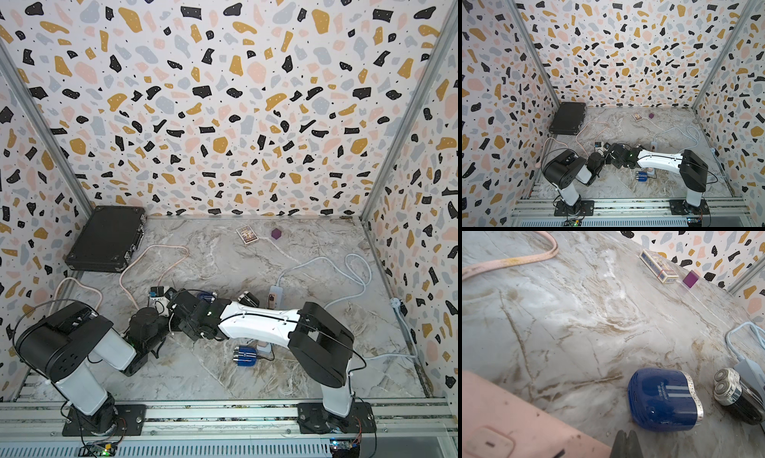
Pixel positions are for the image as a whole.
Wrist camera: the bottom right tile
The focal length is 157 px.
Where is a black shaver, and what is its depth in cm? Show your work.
Pixel: (738, 398)
Endpoints: (726, 409), (749, 388)
Span in pixels = sqrt((749 - 726)**2 + (409 - 388)**2) = 31 px
Real span ~ 4.2 cm
Distance = focal length * real span / span in pixels = 157 * 4.2 / 31 = 21.3 cm
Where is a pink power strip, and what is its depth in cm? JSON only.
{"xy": [477, 422], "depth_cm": 7.0}
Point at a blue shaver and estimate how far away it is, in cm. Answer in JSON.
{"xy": [662, 400], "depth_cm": 13.1}
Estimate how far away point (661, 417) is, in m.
0.13
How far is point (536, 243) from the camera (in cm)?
20.6
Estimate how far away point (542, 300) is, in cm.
16.1
